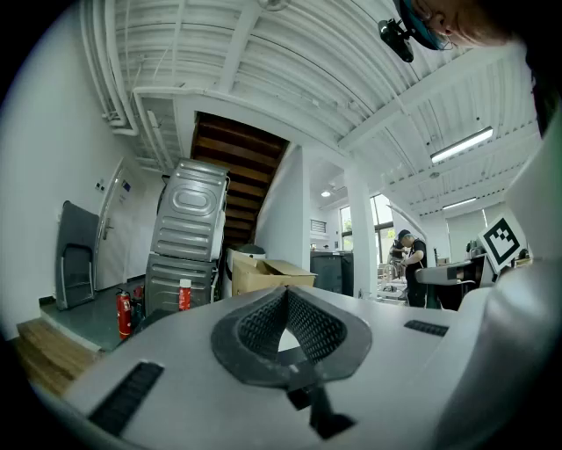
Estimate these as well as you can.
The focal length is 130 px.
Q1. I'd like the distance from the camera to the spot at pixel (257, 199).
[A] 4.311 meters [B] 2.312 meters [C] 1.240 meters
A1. B

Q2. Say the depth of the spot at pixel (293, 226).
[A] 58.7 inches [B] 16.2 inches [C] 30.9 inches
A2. A

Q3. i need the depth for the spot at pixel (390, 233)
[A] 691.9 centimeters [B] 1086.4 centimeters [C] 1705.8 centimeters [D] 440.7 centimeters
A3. D

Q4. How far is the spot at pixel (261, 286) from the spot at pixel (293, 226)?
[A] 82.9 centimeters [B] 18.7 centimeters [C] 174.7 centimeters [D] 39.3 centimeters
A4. A

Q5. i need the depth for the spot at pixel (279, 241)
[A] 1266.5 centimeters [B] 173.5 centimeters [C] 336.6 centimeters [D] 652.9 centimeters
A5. B

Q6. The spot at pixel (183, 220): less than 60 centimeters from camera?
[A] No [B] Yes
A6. A

